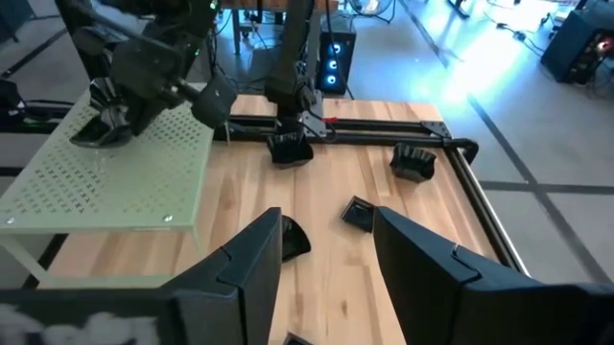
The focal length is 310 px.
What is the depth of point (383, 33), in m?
3.492
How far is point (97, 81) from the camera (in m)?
0.493
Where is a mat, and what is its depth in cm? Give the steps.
Position in the image: (114, 182)
Opposite edges: (29, 162), (208, 156)
Apparent size = √((208 − 29)² + (162 − 156)²) = 179 px
True size ≈ 23.2 cm
Distance from the camera = focal length × true size / apparent size = 310 × 23.2 / 179 = 40.2 cm
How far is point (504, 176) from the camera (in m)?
1.929
